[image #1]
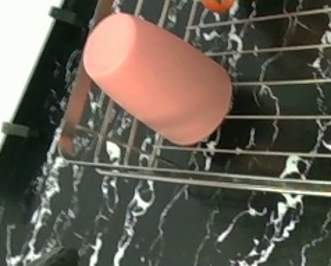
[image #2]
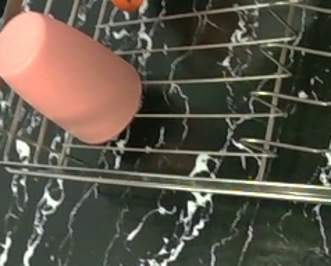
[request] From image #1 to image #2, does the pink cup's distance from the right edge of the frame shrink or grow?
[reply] grow
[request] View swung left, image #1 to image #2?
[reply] no
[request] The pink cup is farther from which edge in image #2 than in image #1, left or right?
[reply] right
